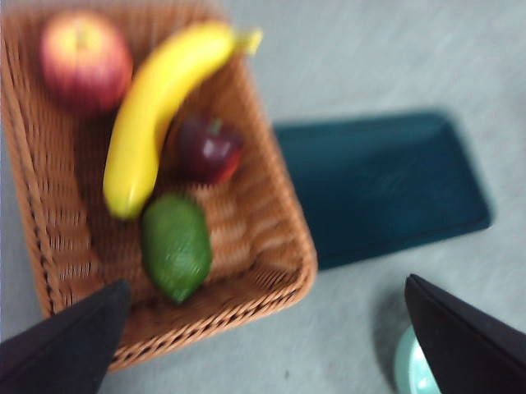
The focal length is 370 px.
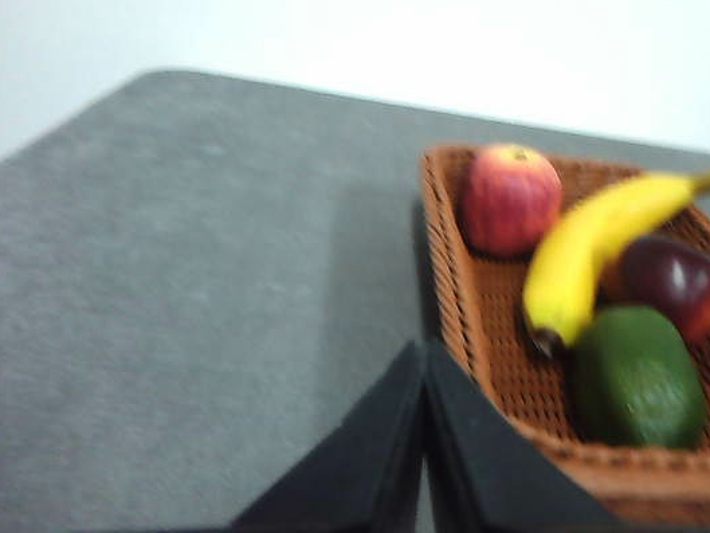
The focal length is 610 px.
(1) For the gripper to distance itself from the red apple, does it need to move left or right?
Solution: left
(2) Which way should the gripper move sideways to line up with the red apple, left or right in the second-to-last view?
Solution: left
